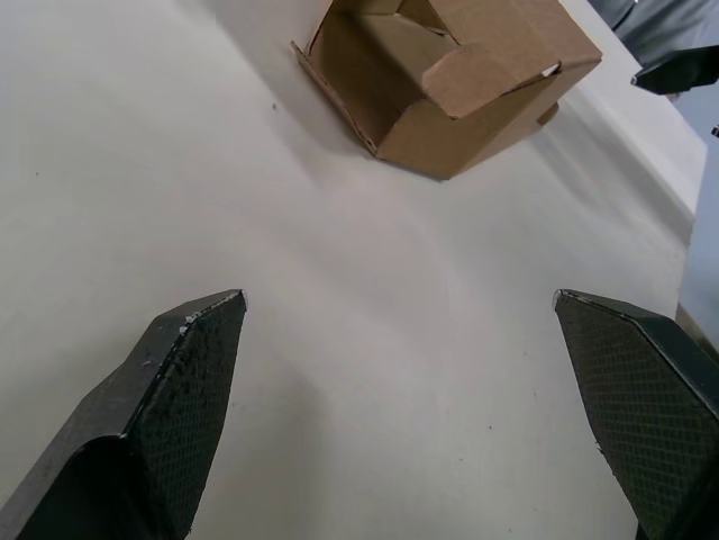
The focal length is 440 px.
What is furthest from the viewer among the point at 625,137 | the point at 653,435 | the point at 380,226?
the point at 625,137

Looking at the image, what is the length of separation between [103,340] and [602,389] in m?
0.10

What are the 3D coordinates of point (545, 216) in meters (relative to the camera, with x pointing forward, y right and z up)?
(0.227, 0.096, 0.026)

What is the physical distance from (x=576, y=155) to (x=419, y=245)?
0.607 ft

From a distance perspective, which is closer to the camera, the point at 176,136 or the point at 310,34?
the point at 176,136

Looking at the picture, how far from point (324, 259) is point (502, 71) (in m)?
0.09

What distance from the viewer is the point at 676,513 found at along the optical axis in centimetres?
6.1

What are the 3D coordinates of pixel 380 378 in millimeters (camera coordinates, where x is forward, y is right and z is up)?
(126, 6, -32)

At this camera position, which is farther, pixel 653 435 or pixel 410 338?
pixel 410 338

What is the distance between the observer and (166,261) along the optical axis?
111 millimetres

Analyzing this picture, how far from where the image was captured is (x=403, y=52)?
198mm

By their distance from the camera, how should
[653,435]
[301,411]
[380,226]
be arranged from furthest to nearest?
1. [380,226]
2. [301,411]
3. [653,435]

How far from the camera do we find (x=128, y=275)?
4.12 inches

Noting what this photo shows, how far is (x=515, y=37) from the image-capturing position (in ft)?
0.51

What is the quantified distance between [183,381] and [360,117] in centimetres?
13.7

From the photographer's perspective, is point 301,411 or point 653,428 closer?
point 653,428

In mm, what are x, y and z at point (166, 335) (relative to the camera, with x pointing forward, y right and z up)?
(71, -31, -11)

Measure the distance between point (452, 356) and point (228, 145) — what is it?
98 millimetres

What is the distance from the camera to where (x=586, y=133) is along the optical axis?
1.049 ft

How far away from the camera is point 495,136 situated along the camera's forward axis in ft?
0.62

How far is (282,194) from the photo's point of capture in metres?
0.14

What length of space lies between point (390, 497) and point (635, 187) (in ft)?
1.01

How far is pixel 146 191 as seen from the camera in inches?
4.61
